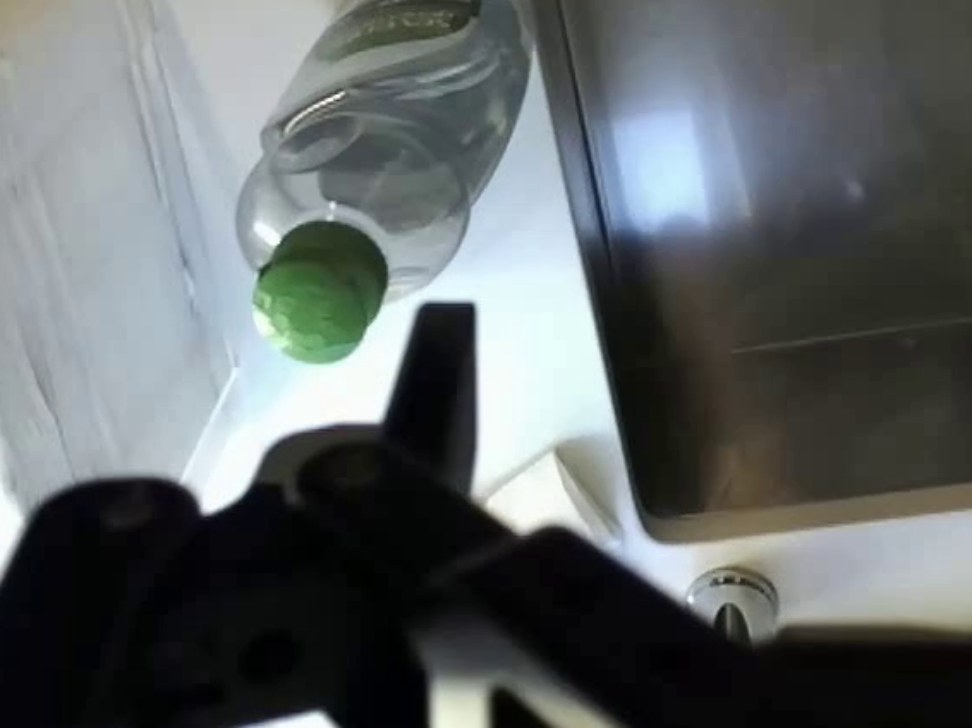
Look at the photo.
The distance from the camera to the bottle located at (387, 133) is 34.9 cm.
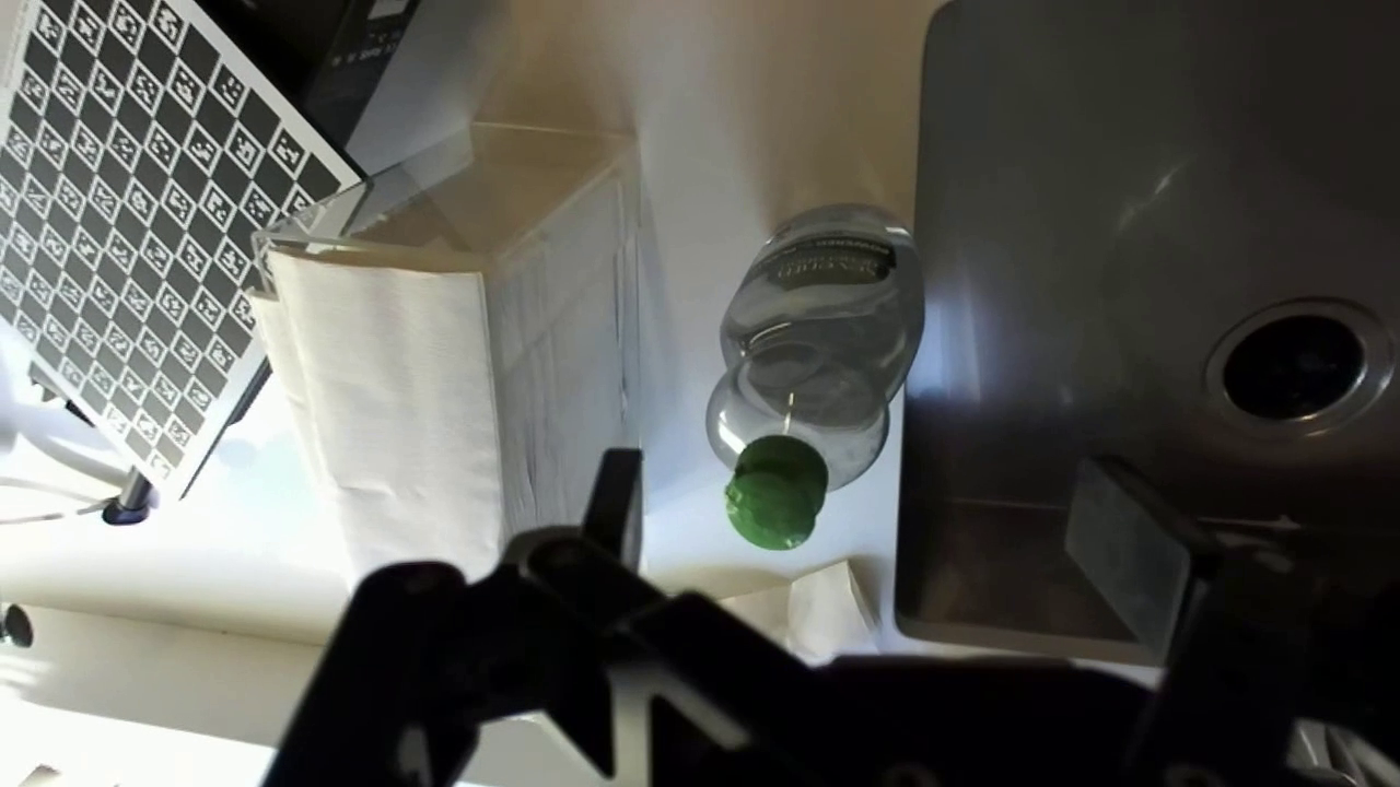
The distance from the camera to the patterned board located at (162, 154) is 40.7 cm.
